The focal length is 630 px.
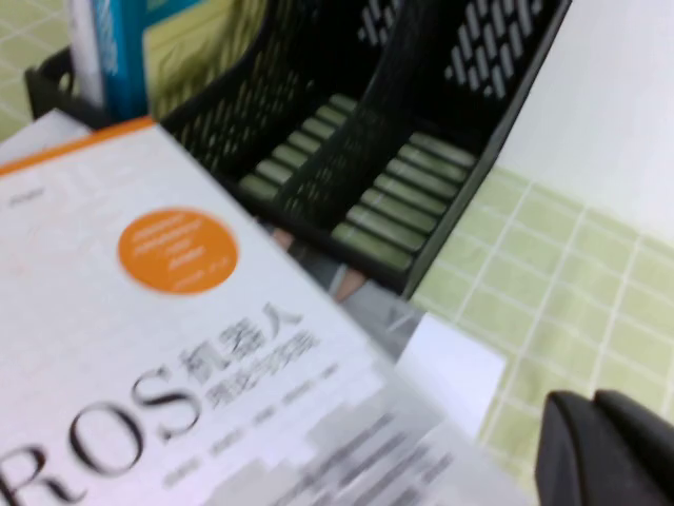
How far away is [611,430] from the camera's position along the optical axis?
96 mm

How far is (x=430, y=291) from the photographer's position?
0.44 metres

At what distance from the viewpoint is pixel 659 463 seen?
0.286 ft

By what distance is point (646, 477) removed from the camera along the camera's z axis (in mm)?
83

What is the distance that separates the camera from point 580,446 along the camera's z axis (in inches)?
3.56

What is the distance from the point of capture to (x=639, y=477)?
0.272 ft

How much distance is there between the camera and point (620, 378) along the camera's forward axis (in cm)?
41.8

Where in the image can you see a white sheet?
(453,369)

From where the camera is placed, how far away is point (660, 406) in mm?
409
